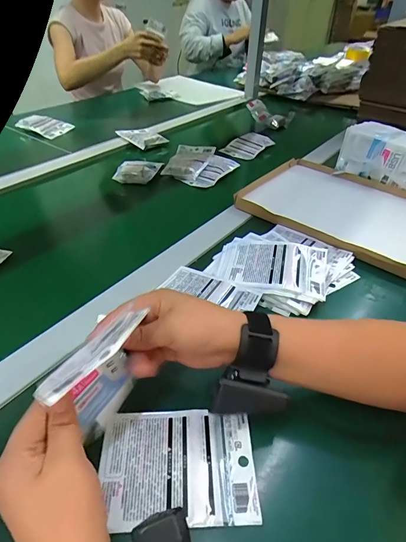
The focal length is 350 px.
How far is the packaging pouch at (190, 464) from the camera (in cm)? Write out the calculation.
Edge pixels: (99, 471), (255, 471)
Real size ≈ 14.2 cm
Size in the image = 255 − 99 = 156 px
Depth = focal length × real size / size in the image = 350 × 14.2 / 156 = 31.9 cm
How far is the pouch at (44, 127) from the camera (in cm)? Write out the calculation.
Edge pixels: (15, 125), (74, 128)
Real size ≈ 17.1 cm
Size in the image = √((74 − 15)² + (128 − 125)²) = 59 px
Depth = focal length × real size / size in the image = 350 × 17.1 / 59 = 101.4 cm
